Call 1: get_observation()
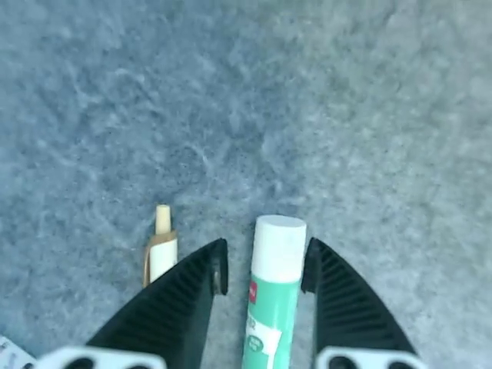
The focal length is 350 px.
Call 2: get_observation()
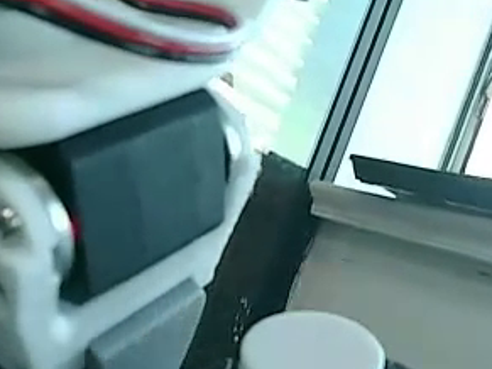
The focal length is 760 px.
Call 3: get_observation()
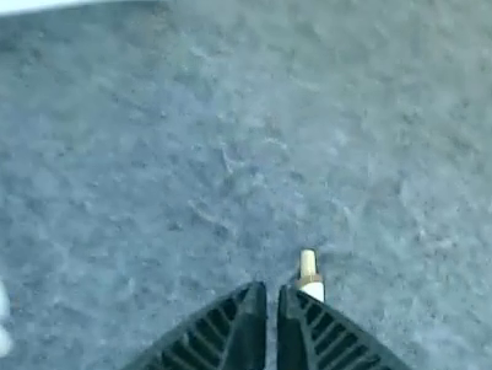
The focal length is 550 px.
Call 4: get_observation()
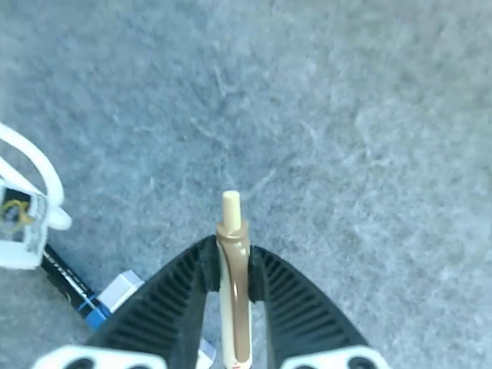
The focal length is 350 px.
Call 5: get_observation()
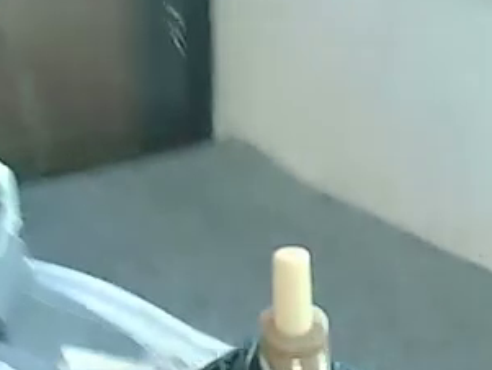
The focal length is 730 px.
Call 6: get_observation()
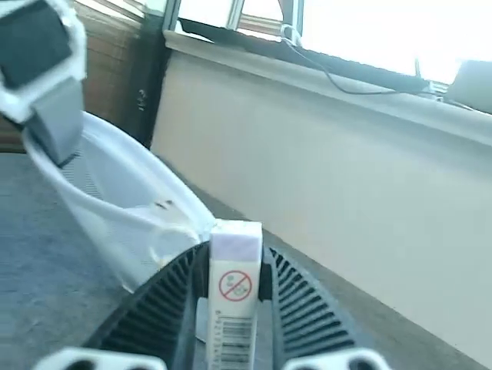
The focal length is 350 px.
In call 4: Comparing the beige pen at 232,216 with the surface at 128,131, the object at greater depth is the surface at 128,131.
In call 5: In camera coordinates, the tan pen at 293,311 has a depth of 12.2 centimetres.
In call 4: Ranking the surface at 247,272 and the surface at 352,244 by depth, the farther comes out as the surface at 352,244.
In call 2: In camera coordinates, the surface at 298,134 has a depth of 70.5 centimetres.
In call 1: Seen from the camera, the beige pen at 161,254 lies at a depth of 14.0 centimetres.
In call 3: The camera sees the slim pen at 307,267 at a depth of 21.1 centimetres.
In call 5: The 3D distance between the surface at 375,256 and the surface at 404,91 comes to 14.9 centimetres.
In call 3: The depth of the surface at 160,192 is 23.7 centimetres.
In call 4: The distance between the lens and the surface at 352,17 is 19.6 centimetres.
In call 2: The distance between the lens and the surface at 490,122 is 74.9 centimetres.
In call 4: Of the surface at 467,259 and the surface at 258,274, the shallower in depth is the surface at 258,274.
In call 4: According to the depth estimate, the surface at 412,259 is 18.1 centimetres from the camera.
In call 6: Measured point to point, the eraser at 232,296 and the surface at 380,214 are 43.4 centimetres apart.
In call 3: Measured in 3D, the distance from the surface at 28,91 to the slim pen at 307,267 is 15.4 centimetres.
